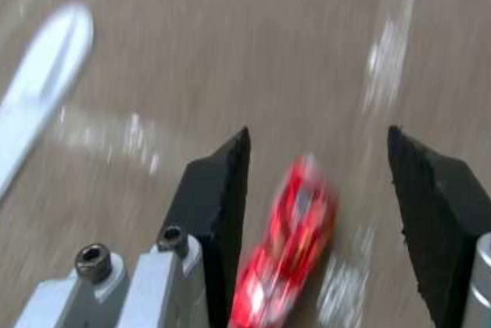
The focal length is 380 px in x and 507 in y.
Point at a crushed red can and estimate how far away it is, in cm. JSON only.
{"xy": [288, 251], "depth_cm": 38.3}
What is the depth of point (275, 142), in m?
0.475
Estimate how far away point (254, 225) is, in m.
0.433
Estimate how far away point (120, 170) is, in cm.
49.7
